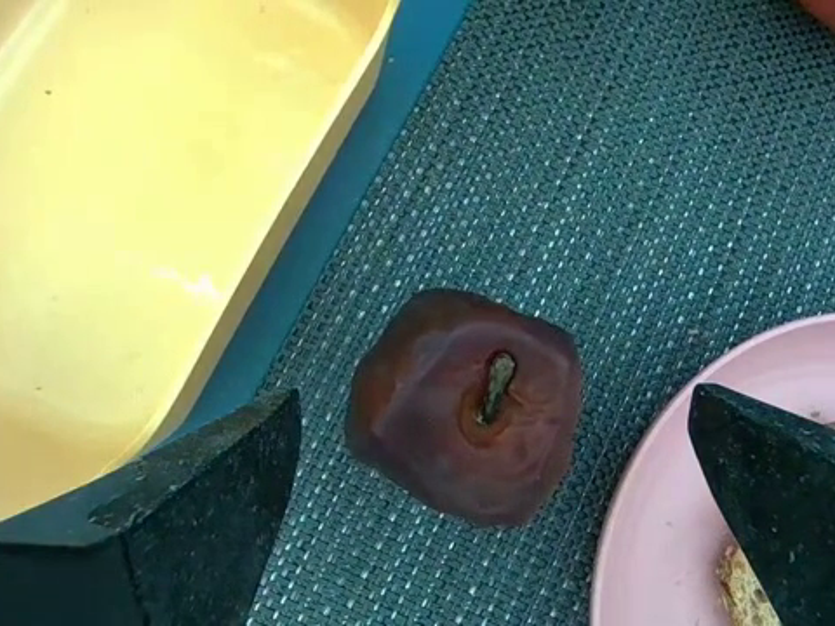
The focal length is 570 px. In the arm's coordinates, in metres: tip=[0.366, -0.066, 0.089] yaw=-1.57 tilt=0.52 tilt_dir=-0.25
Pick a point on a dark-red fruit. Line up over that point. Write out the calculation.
Dark-red fruit: at (467, 404)
Going straight down, the gripper lands at: (482, 413)
Gap right in the image ≈ -0.004 m
Gap up in the image ≈ 0.002 m
Image right, in the arm's axes = (cos(yaw), sin(yaw)) = (cos(-1.57), sin(-1.57)) = (0.001, -1.000)
Image up, in the arm's axes = (-sin(yaw), cos(yaw)) = (1.000, 0.001)
Move = gap right × image right + gap up × image up = -0.004 × (0.001, -1.000) + 0.002 × (1.000, 0.001) = (0.002, 0.004) m
Target = tip + move = (0.366, -0.066) + (0.002, 0.004) = (0.368, -0.062) m
Distance to move = √(0.002² + 0.004²) = 0.004 m
Lined up already (within 0.02 m)? 0.004 < 0.02, so yes
